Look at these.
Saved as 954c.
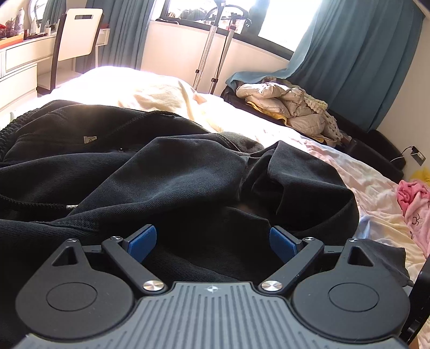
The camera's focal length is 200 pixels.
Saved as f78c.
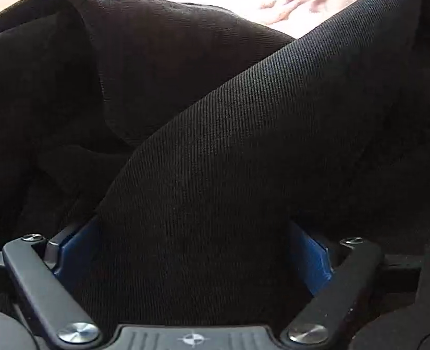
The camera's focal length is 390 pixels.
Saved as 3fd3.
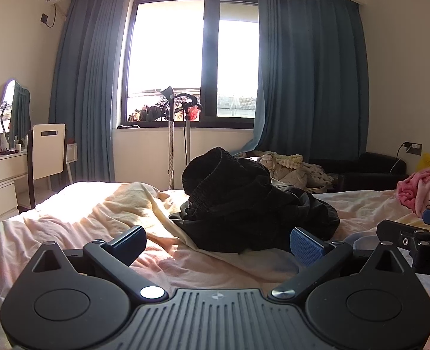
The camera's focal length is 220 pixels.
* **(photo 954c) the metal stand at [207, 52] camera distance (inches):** 46.8
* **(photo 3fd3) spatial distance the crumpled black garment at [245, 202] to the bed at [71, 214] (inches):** 16.8
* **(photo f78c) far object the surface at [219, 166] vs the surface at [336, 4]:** surface at [336, 4]
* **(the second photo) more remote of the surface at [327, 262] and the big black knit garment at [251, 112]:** big black knit garment at [251, 112]
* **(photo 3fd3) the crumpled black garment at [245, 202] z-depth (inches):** 17.4
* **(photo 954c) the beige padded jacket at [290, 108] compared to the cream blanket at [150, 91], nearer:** cream blanket
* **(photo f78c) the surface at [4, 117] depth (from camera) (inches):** 6.3
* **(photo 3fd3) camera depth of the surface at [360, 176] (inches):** 46.5
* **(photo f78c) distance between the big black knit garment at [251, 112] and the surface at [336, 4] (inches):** 10.1
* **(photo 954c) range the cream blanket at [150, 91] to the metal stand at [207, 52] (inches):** 39.4
